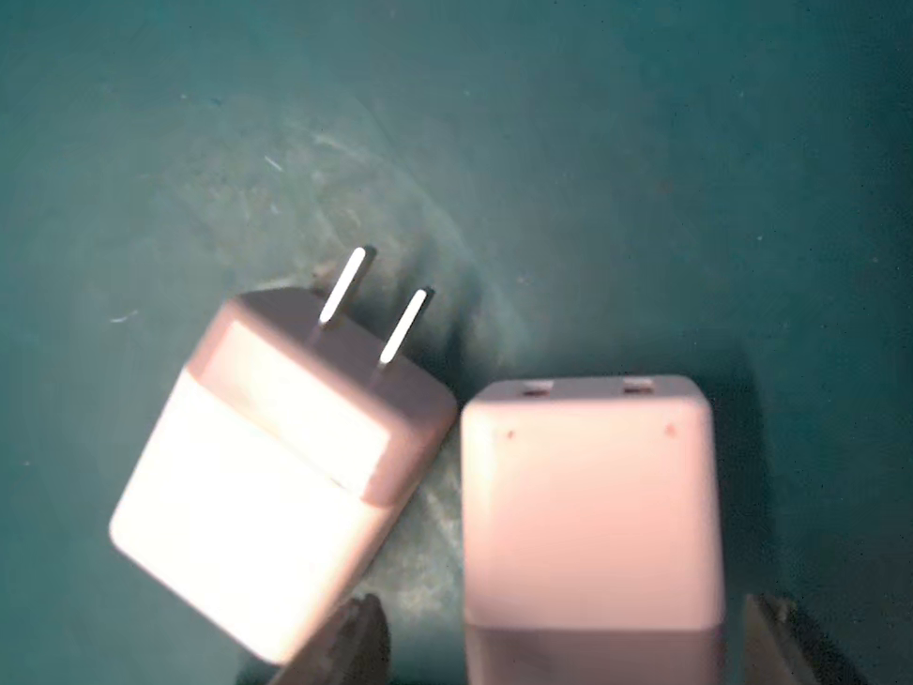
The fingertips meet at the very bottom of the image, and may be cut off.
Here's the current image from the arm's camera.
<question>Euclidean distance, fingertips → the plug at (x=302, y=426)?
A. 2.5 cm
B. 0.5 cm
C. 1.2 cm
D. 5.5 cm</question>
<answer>D</answer>
